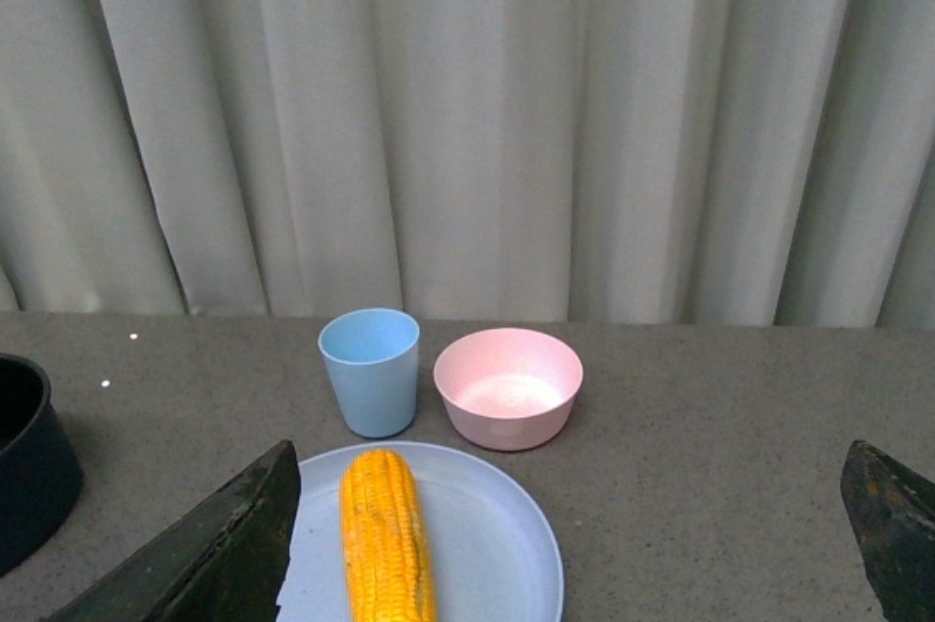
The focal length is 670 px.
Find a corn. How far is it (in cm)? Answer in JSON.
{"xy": [386, 541], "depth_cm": 38.4}
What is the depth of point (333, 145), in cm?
58.1
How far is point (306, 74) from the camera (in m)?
0.547
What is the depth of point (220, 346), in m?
0.645
